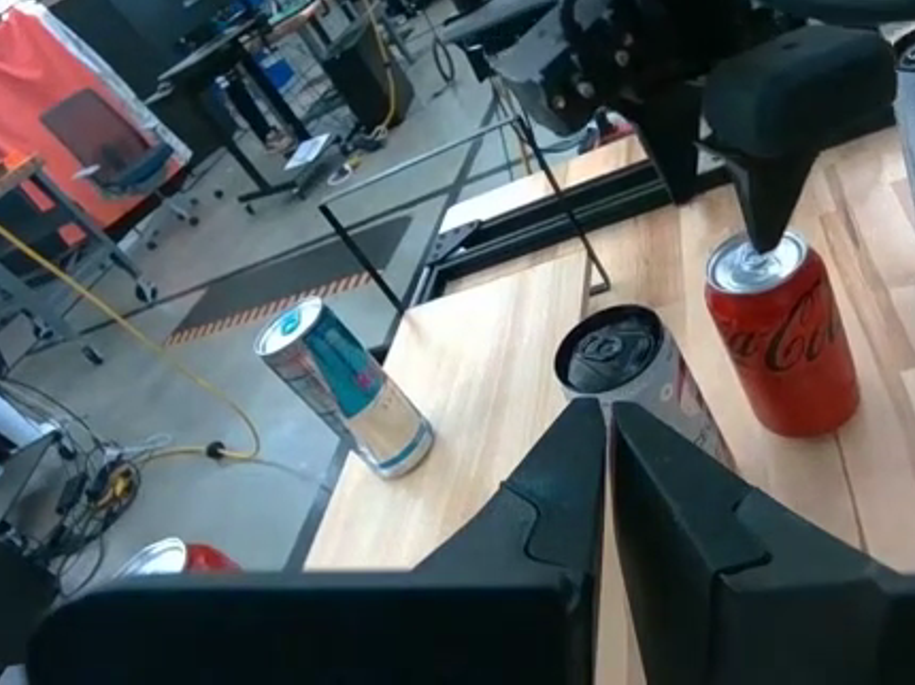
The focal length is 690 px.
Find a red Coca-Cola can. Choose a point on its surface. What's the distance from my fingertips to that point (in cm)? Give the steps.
Where the fingertips would meet: pixel (606, 429), depth ~ 11.0 cm
Red Coca-Cola can: pixel (771, 292), depth ~ 34.9 cm
Forward = object depth - fingertip depth = 34.9 - 11.0 = 23.9 cm
Right of the fingertips ~ 10.6 cm
Down from the fingertips ~ -2.7 cm
Total distance = sqrt(forward**2 + right**2 + down**2) = sqrt(23.9**2 + 10.6**2 + (-2.7)**2) = 26.3 cm
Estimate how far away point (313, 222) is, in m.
3.919
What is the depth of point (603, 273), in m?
0.626
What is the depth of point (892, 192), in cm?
54.4
